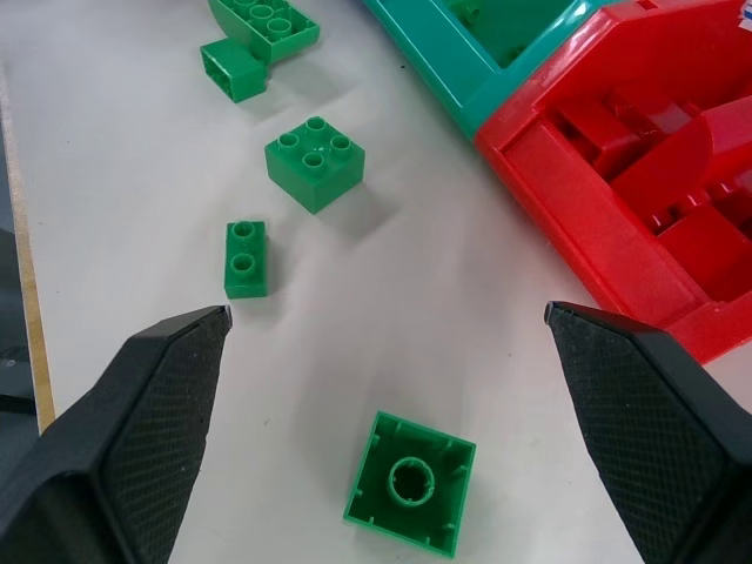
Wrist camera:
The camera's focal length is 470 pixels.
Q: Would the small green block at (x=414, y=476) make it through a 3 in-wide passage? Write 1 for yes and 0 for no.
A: 1
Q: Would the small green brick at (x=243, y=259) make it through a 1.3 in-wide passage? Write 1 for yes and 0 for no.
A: 1
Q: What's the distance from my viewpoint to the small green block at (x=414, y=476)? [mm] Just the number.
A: 146
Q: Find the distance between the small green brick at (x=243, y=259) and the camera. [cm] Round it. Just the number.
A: 18
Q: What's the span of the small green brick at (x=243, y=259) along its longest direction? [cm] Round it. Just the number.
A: 3
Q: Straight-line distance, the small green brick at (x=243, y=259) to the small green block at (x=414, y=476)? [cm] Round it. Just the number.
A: 10
